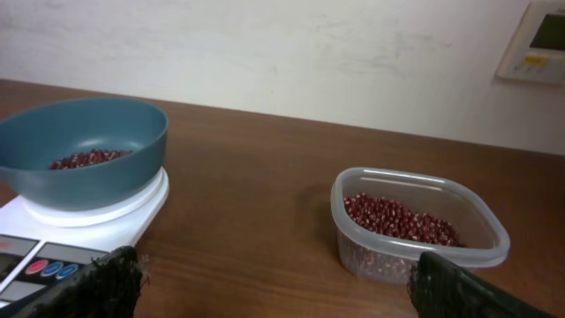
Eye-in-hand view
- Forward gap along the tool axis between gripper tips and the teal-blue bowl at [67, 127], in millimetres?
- Only counting the approach direction, the teal-blue bowl at [67, 127] is forward of the fingertip plane by 265 millimetres.
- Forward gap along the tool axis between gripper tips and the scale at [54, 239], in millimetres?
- Only counting the approach direction, the scale at [54, 239] is forward of the fingertip plane by 144 millimetres.
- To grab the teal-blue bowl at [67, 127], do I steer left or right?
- To line up with the teal-blue bowl at [67, 127], the gripper must shift left.
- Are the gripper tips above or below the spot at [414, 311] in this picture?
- The gripper tips appear above the spot at [414, 311] in the picture.
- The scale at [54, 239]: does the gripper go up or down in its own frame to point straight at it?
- In the gripper's own frame, the vertical direction toward the scale at [54, 239] is down.
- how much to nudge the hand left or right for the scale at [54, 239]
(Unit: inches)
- The horizontal offset in the image from the tool tip to the scale at [54, 239] is 8.7 inches to the left.
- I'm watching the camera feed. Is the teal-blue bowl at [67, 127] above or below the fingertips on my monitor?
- The teal-blue bowl at [67, 127] appears above the fingertips in the frame.
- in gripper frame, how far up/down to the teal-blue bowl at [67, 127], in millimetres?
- For the arm to point straight at the teal-blue bowl at [67, 127], its up/down shift in the tool frame is 41 millimetres down.
